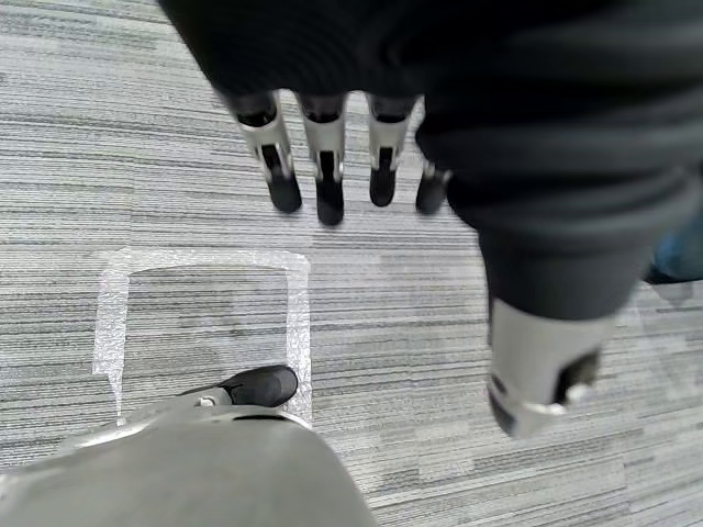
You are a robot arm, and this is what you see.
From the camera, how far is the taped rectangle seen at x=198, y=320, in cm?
53.7 cm
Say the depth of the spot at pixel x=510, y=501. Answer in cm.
62.6 cm
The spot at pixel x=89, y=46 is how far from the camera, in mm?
569 mm
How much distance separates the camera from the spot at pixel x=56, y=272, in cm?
50.2 cm
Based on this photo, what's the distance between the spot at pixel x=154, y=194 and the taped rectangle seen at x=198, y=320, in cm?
22.2 cm
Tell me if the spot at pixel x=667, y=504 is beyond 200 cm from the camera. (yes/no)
No
